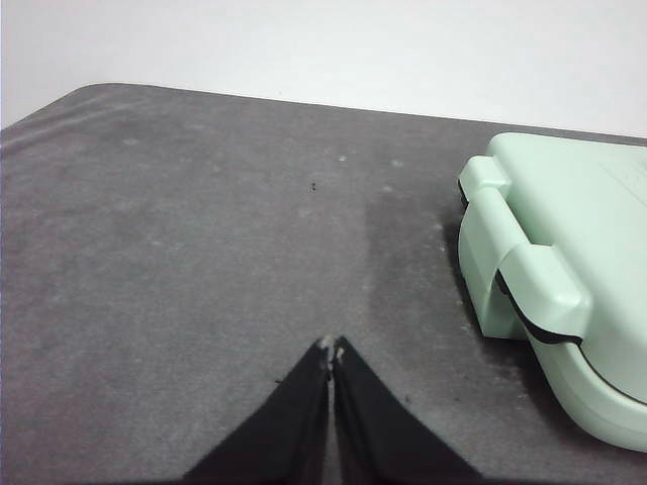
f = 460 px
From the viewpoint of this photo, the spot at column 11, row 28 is 0.645 m away.
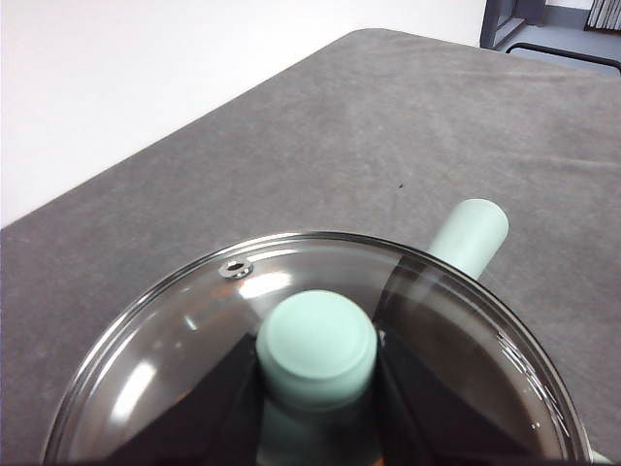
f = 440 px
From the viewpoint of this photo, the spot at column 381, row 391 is 0.096 m away.
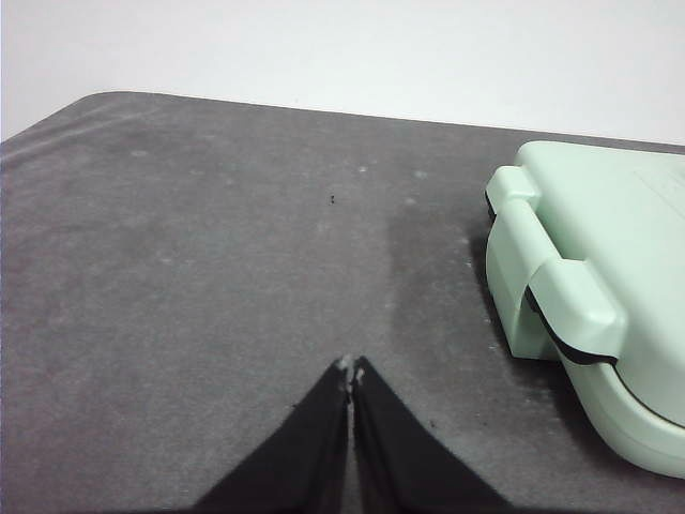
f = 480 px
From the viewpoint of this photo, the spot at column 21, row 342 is 0.276 m away.
